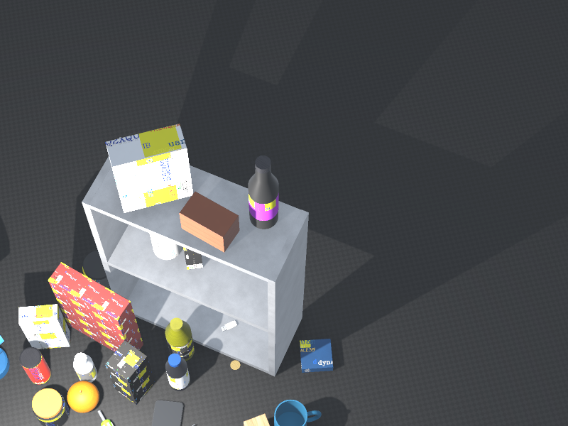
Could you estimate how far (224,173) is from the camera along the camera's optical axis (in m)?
3.098

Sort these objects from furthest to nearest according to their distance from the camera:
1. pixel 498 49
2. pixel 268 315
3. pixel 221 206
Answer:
pixel 498 49 > pixel 268 315 > pixel 221 206

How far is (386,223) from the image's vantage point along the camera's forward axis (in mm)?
3036

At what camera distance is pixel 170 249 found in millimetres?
2592

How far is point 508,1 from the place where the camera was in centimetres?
335.7

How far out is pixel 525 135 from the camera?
3158 millimetres

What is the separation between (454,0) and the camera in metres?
3.357

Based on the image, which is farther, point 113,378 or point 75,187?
point 75,187

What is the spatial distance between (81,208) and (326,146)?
0.684m

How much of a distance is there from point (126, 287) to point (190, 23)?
87.0cm

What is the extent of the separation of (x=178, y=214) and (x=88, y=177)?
79.1cm

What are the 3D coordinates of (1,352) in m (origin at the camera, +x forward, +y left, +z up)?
(2.755, 0.680, -0.335)

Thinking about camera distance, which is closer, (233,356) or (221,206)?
(221,206)

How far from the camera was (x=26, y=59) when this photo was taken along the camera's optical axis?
325.4 cm

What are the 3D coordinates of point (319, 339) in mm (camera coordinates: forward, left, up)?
(2861, -88, -316)

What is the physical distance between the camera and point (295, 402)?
2.733 m

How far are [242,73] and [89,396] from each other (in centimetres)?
102.7

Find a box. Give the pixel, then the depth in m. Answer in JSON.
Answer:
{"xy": [209, 221], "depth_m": 2.280}
